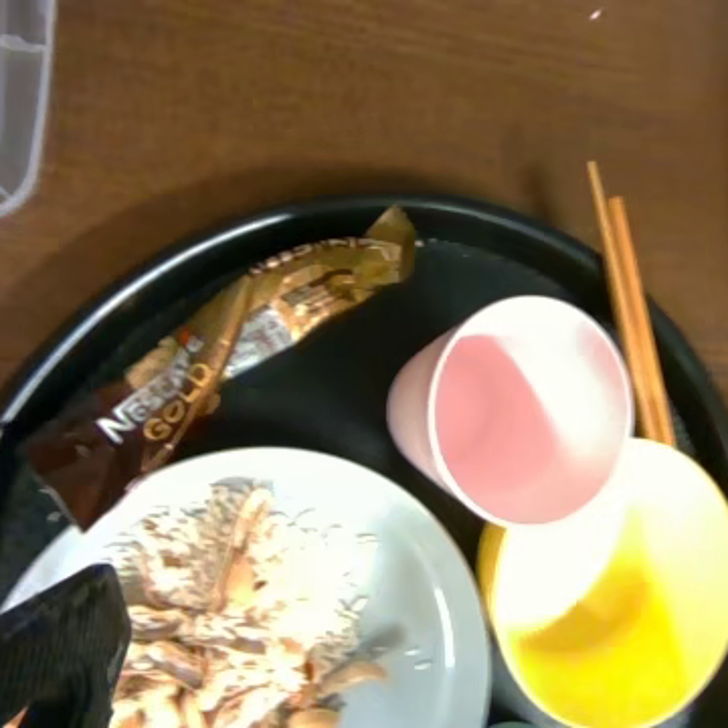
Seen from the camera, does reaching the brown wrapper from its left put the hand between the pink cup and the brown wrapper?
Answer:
no
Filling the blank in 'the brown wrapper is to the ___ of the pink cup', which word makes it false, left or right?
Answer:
right
